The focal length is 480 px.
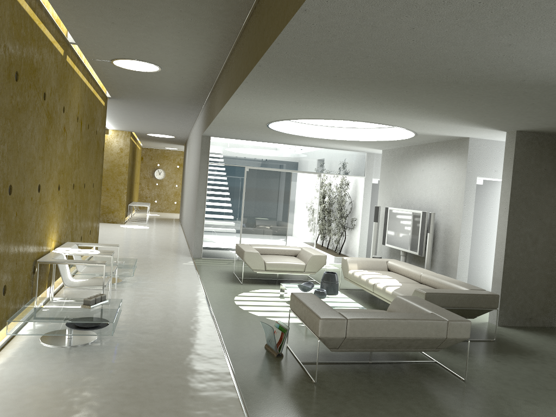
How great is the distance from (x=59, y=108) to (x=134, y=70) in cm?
178

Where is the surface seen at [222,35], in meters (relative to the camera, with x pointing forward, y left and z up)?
(5.33, 0.61, 1.92)

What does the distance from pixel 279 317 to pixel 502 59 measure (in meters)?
4.03

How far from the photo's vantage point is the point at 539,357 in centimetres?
538

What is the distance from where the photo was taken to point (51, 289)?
601 centimetres

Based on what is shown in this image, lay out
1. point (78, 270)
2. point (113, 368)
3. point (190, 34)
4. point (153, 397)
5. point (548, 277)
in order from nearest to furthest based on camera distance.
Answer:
point (153, 397)
point (113, 368)
point (190, 34)
point (78, 270)
point (548, 277)

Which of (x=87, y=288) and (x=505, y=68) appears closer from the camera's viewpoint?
(x=505, y=68)

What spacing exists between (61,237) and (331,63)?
4.56 m

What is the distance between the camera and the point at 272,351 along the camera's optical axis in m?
4.83

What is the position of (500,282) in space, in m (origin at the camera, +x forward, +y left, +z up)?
(6.66, -3.08, -1.02)

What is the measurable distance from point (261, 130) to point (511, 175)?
13.8 feet

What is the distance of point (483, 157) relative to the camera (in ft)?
25.1

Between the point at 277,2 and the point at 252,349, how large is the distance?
3260 millimetres

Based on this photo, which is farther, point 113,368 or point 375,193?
point 375,193

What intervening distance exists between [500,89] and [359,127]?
4800mm

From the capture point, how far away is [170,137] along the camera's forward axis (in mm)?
18161

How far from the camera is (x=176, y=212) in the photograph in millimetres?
25320

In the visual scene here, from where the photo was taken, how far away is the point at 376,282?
7055 mm

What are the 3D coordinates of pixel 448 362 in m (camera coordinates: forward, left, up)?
(4.98, -1.76, -1.59)

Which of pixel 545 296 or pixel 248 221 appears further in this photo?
pixel 248 221

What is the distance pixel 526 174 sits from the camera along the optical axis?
6.63 m

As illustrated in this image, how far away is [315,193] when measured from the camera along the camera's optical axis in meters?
11.2

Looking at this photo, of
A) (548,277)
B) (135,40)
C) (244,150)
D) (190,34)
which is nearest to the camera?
(190,34)
